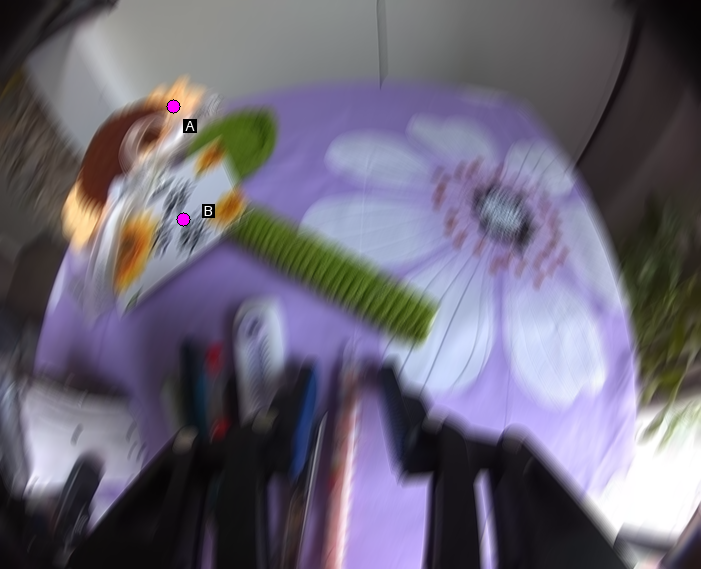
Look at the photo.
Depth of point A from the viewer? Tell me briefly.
Looks like 17.4 cm.
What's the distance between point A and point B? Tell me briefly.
16.4 cm
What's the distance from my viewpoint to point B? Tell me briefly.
It's roughly 14.0 cm from the lens.
